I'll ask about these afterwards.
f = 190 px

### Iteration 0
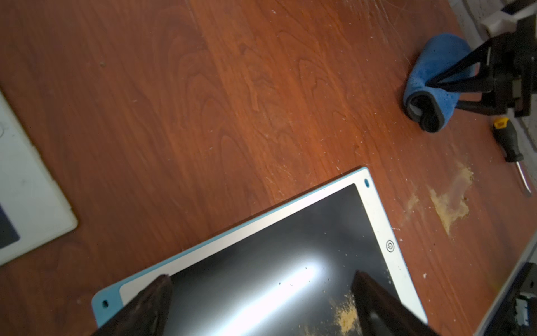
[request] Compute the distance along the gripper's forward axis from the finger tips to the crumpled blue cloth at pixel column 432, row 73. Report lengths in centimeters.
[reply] 25.5 cm
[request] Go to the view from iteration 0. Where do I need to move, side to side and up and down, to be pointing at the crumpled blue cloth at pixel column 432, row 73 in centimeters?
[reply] right 25.4 cm / up 8.6 cm

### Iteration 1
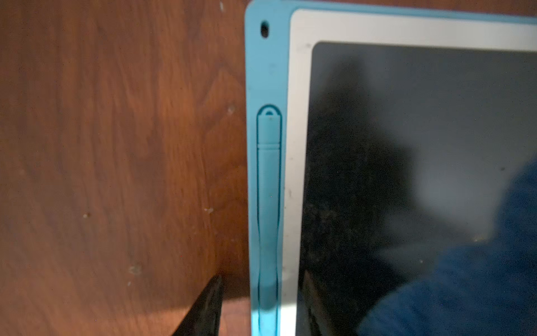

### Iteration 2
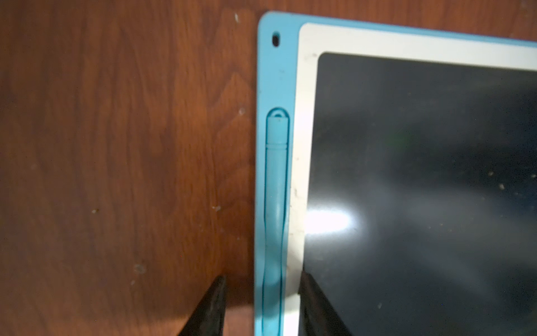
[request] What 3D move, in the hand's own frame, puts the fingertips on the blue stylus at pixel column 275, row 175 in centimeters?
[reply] right 0.5 cm / up 4.9 cm / forward 1.3 cm

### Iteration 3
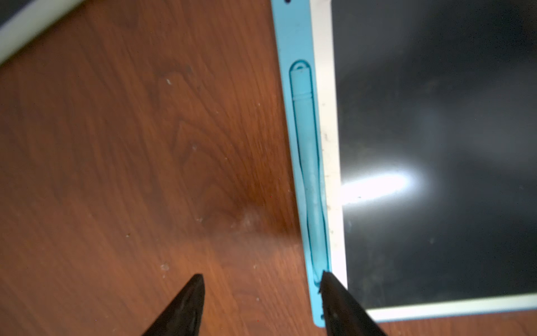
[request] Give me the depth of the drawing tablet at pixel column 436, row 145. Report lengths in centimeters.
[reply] 9.6 cm
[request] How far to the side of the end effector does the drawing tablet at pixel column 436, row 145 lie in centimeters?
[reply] right 8.8 cm
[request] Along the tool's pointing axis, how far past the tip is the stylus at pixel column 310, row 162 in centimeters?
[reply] 3.1 cm

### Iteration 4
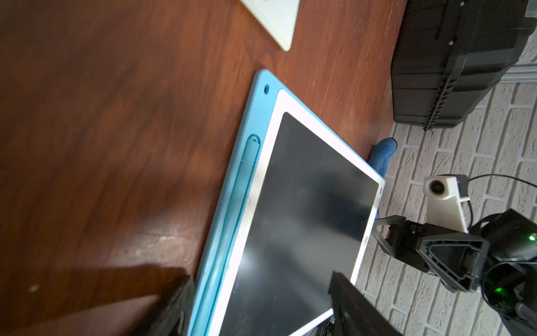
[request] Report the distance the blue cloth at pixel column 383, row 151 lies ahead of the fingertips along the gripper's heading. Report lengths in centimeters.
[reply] 32.6 cm
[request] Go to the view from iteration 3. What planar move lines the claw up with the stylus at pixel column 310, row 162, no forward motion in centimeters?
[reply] right 2.5 cm / up 4.7 cm
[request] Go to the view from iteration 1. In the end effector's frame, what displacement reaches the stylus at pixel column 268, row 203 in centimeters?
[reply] right 0.2 cm / up 3.9 cm / forward 0.7 cm
